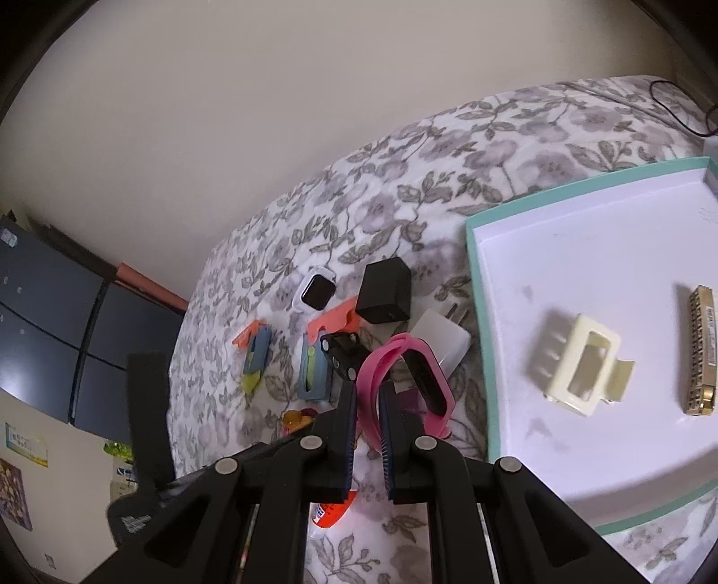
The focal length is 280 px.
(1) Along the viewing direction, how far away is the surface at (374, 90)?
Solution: Roughly 33.5 cm.
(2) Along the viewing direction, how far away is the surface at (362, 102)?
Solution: Roughly 35.7 cm.
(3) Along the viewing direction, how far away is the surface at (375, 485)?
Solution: Roughly 19.2 cm.
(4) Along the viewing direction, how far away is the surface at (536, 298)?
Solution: Roughly 17.1 cm.
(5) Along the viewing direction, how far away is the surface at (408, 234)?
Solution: Roughly 26.5 cm.
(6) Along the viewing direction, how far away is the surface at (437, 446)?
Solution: Roughly 7.4 cm.
